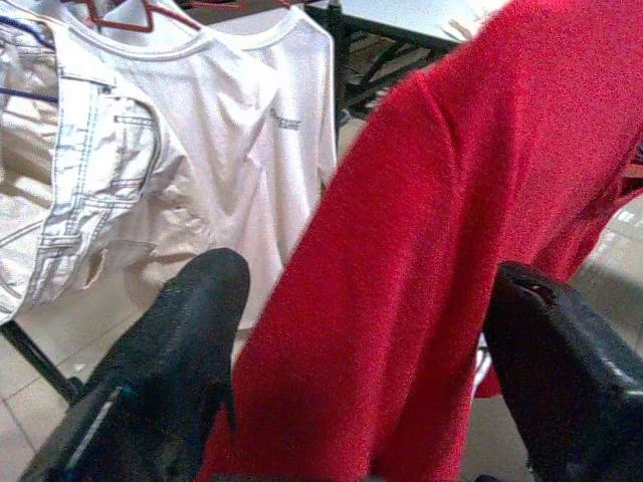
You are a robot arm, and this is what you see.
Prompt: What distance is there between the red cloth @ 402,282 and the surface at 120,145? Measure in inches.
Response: 17.6 inches.

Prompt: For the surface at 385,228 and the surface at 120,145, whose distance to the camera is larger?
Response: The surface at 120,145.

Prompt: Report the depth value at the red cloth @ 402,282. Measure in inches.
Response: 3.0 inches.

